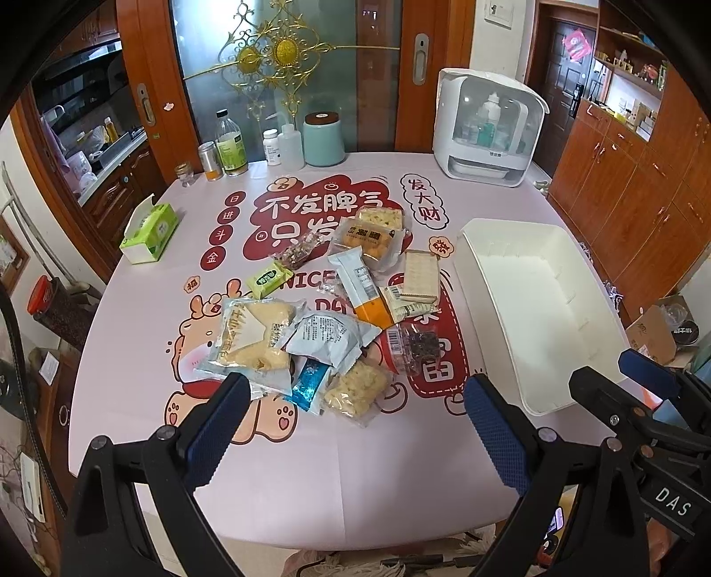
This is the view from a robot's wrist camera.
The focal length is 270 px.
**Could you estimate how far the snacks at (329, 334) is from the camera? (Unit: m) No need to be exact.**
0.34 metres

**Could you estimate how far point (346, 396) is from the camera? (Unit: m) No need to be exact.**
0.31 metres

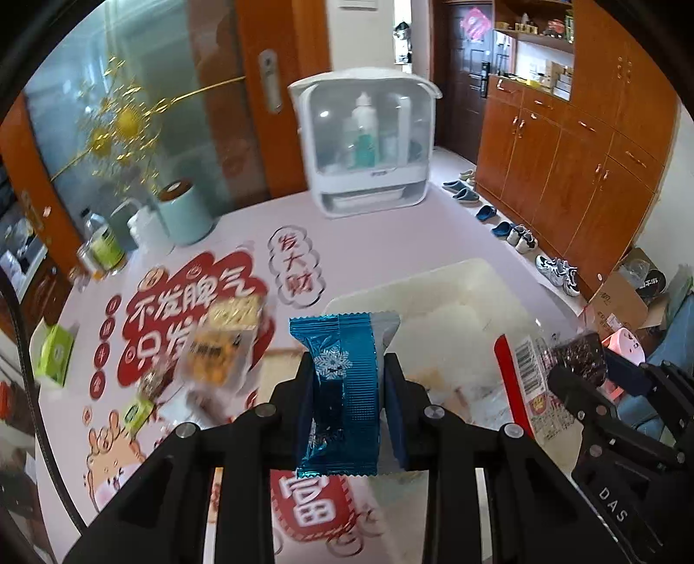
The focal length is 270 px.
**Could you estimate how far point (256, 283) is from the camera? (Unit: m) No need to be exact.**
0.44 metres

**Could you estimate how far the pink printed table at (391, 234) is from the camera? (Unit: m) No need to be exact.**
0.50 metres

